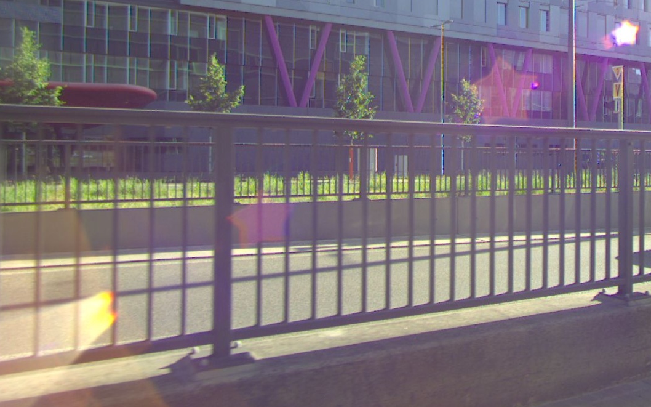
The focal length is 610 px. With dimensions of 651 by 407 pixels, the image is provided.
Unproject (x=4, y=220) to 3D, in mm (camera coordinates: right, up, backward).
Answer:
(-4465, -200, -9389)

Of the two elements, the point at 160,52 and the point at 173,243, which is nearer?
the point at 173,243

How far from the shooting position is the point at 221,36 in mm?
46697

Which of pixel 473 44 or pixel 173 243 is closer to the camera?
pixel 173 243

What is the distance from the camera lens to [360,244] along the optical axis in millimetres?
10401

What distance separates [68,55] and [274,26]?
15215 millimetres

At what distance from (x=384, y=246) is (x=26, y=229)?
534 centimetres

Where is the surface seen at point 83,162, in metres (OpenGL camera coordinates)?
(-17.10, 2.97, -46.61)

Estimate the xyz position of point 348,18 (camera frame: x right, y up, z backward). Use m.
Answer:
(1.95, 14.77, -49.51)

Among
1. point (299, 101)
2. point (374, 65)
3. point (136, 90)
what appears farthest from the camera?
point (374, 65)

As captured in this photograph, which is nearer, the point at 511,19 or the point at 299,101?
the point at 299,101

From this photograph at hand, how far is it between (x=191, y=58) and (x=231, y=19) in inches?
166

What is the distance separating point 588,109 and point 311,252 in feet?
195

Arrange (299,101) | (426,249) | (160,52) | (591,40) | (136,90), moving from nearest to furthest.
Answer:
(426,249) → (136,90) → (160,52) → (299,101) → (591,40)

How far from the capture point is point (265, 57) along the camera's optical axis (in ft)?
158

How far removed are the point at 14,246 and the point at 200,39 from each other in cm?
3898

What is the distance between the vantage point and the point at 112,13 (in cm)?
4896

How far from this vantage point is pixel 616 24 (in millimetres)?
62058

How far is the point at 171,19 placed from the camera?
152ft

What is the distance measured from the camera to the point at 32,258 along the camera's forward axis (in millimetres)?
8886

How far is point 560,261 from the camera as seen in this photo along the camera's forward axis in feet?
30.3

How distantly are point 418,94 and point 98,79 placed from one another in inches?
1034

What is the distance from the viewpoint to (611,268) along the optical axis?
8778 millimetres
